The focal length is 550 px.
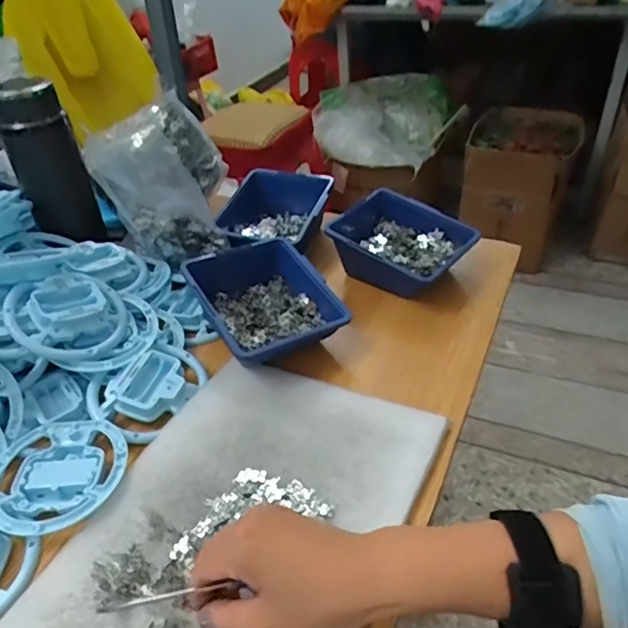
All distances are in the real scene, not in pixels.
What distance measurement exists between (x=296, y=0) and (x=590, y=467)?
61.78 inches

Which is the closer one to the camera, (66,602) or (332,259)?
(66,602)

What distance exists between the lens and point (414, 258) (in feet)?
2.00

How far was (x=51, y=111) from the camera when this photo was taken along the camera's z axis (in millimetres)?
582

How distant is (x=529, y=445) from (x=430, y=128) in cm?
107.4

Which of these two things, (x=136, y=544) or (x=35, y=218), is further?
(x=35, y=218)

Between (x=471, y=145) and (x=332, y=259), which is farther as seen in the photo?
(x=471, y=145)

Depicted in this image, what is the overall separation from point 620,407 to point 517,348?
27.8cm

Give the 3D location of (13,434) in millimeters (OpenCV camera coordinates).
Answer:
(-251, 100, 459)

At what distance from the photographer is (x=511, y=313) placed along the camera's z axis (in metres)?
1.59

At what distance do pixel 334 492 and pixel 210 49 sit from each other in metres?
2.06

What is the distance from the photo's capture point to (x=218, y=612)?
0.32 metres

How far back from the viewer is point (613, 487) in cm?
120.9

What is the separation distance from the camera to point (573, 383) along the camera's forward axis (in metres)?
1.40

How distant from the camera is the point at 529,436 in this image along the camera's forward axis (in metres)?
1.29

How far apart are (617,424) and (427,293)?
3.195ft

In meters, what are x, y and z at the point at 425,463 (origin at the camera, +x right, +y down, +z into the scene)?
(0.086, 0.116, 0.427)

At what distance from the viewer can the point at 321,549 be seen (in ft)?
1.01

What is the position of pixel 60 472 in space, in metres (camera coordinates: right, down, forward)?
(-0.201, 0.126, 0.436)

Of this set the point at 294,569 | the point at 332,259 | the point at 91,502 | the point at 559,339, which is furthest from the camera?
the point at 559,339

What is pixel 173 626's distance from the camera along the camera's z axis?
343 millimetres

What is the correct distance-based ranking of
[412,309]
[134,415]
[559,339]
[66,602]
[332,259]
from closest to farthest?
[66,602] < [134,415] < [412,309] < [332,259] < [559,339]

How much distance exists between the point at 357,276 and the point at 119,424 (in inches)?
11.64
